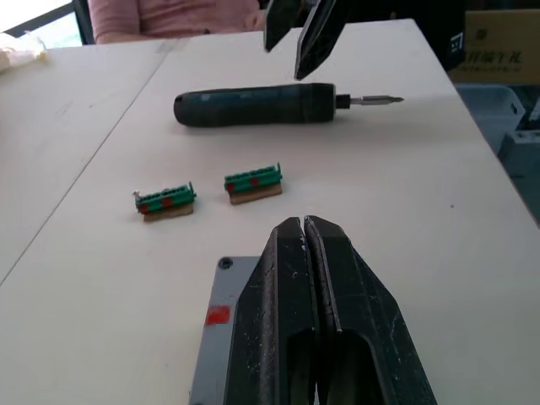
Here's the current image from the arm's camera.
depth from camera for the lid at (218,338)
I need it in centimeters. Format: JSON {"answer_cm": 14.4}
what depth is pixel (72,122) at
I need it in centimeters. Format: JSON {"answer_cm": 41.7}
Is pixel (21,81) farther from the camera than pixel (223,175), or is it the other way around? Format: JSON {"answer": "pixel (21,81)"}
